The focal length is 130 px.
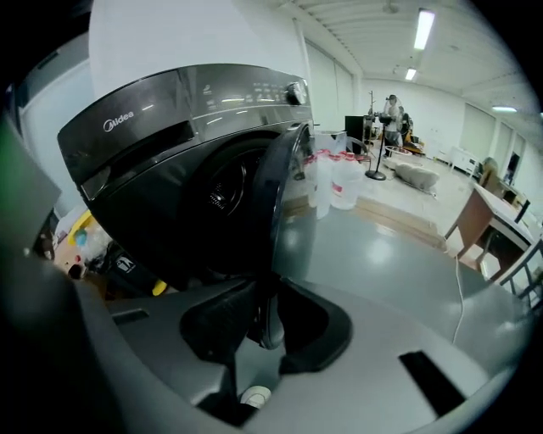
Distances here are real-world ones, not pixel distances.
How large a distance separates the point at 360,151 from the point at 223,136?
2.903 m

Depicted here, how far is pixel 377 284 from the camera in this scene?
0.555m

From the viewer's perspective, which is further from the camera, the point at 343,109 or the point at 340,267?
the point at 343,109

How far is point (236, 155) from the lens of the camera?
234 millimetres

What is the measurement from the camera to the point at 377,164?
192.2 cm

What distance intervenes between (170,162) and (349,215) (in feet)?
3.986

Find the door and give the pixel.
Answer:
(280,195)

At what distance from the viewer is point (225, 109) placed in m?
0.181

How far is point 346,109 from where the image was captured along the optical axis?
2995 millimetres

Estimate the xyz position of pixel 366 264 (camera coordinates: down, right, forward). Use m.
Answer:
(0.305, 0.581, 0.668)

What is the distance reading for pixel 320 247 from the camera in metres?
0.818

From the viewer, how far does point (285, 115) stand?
0.284m

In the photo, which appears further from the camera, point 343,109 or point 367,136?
point 367,136

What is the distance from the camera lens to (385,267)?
61.5 cm

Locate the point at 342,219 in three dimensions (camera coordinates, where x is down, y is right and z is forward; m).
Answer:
(0.038, 0.577, 0.991)

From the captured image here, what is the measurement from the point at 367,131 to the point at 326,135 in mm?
3528

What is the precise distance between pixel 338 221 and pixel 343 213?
0.153m

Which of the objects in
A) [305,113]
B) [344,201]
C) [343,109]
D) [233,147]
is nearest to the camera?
[233,147]
